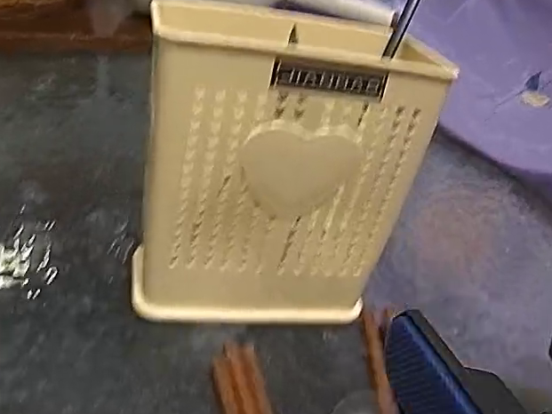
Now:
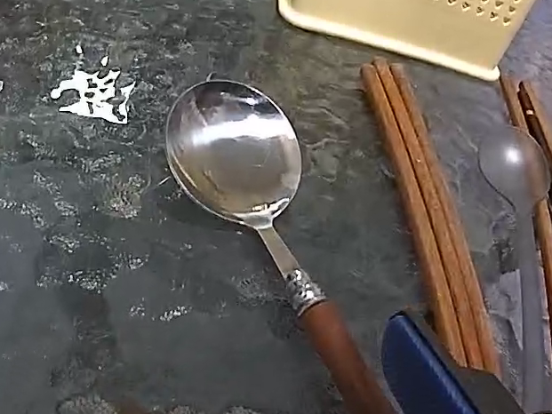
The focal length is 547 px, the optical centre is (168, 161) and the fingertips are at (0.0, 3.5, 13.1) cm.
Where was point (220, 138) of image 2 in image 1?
out of view
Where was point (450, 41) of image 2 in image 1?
[303, 299]
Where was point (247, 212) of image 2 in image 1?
out of view
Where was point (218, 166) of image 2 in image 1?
out of view
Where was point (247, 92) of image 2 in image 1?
out of view
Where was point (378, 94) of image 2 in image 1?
[226, 393]
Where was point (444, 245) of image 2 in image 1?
out of view
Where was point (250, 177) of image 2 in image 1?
out of view
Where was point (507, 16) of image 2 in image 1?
[357, 265]
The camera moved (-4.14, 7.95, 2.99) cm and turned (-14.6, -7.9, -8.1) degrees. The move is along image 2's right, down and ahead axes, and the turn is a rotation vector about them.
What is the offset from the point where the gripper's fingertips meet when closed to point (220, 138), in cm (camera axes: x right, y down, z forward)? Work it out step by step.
In image 1: out of view, so can't triangulate
Depth ≈ 16.6 cm
Right of the camera = (x - centre x) * depth / focal length = (220 - 168) * 16.6 / 547 = 1.6 cm
Down from the camera = (y - centre y) * depth / focal length = (138 - 161) * 16.6 / 547 = -0.7 cm
Offset = (right, down, depth) - fingertips = (1.6, -0.7, 16.6) - (0.0, 3.5, 13.1) = (1.6, -4.2, 3.5) cm
Would the fingertips close on that exact spot? no
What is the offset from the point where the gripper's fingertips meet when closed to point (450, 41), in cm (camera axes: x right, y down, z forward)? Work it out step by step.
In image 1: (303, 299)
Lens distortion: too large to triangulate
Depth ≈ 25.9 cm
Right of the camera ≈ 15.0 cm
Down from the camera ≈ -6.4 cm
Offset = (right, down, depth) - fingertips = (15.0, -6.4, 25.9) - (0.0, 3.5, 13.1) = (15.0, -9.9, 12.8) cm
Would the fingertips close on that exact spot? no
